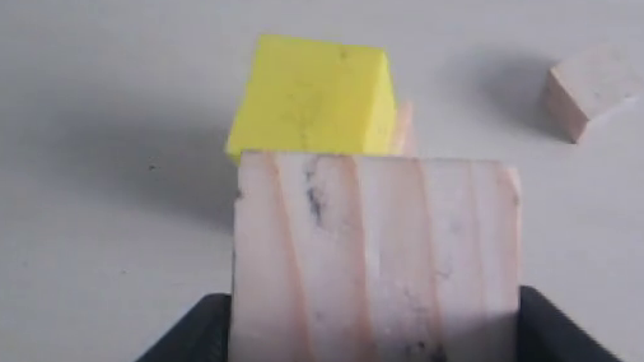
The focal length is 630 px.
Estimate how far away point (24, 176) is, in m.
0.43
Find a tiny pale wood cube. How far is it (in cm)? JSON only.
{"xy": [593, 82], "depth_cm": 36.8}
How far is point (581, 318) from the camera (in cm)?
36.2
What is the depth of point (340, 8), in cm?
45.0
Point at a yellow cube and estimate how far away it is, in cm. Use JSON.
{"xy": [318, 97], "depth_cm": 27.0}
